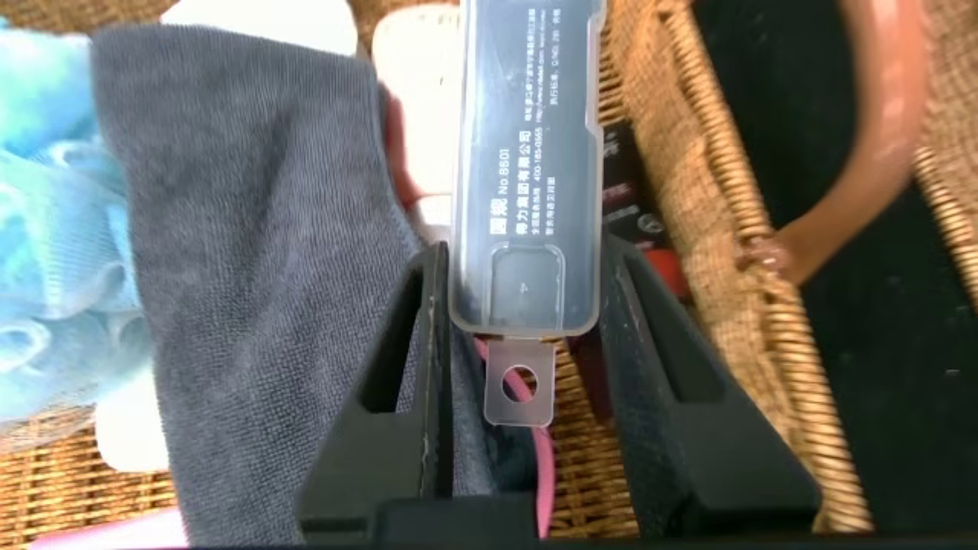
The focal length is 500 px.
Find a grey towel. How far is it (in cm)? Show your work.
Position in the image: (277, 242)
Endpoints: (143, 298), (418, 241)
Size in pixels = sqrt((418 - 143)**2 + (298 - 241)**2) = 281 px
True size ~ 8.2 cm
Distance from the camera = focal length * true size / size in pixels = 500 * 8.2 / 281 = 14.6 cm
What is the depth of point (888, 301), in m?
0.207
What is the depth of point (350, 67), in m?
0.197
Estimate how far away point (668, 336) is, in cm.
9.2
